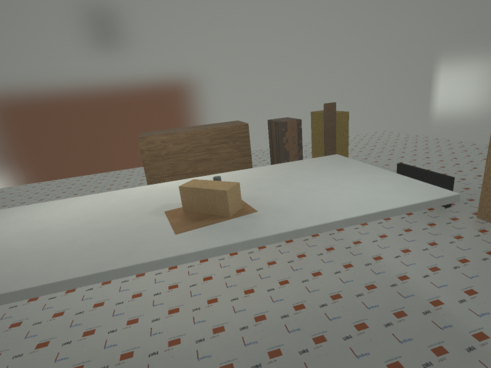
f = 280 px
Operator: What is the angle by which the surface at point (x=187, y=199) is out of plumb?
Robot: 0°
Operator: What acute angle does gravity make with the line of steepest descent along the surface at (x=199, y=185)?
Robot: 88°
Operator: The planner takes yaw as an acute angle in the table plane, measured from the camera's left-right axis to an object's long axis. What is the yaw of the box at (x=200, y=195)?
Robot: 28°
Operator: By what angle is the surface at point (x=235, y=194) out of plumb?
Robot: 0°
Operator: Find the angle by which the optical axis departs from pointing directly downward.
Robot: 72°
